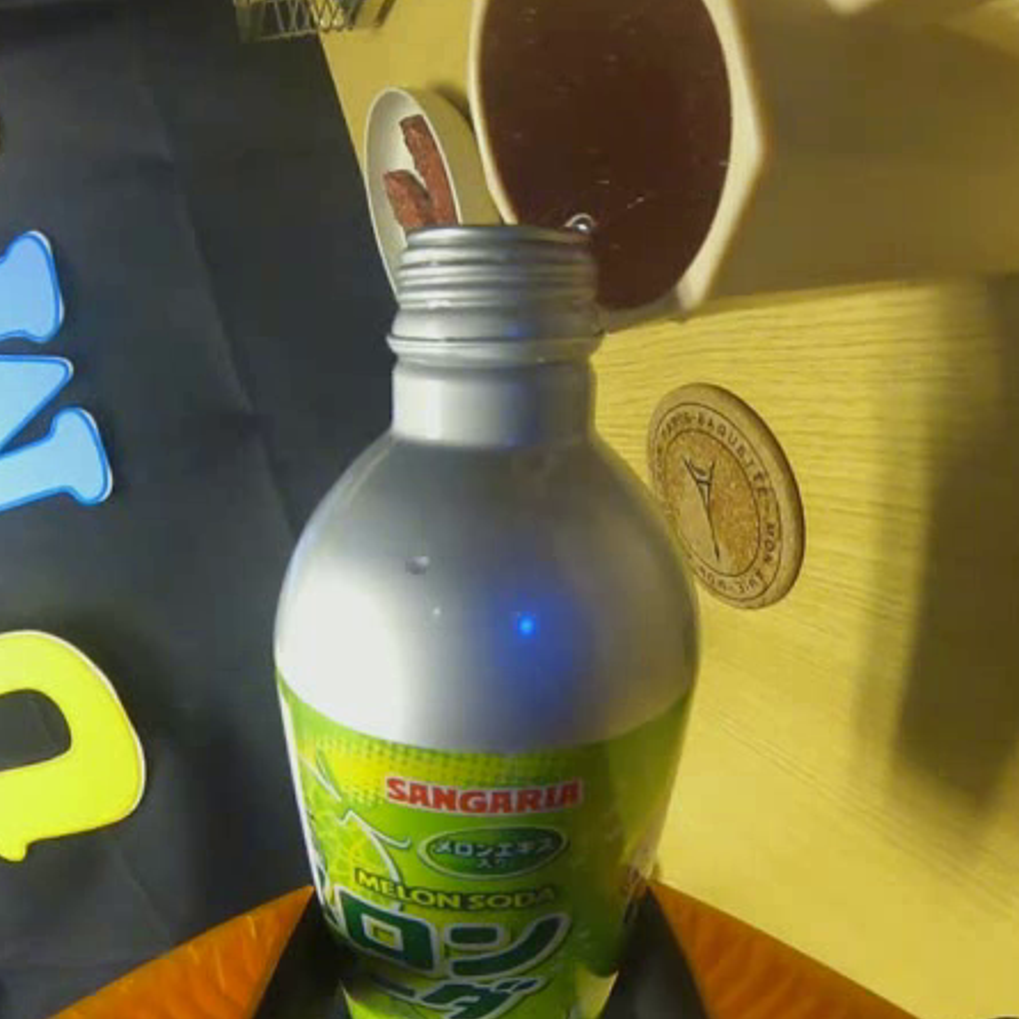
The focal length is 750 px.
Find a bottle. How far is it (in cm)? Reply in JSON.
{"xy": [488, 605], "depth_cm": 8.5}
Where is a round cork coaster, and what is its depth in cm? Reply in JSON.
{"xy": [722, 475], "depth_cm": 27.2}
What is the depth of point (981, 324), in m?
0.136
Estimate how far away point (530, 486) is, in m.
0.089
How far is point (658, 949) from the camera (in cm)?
11.8
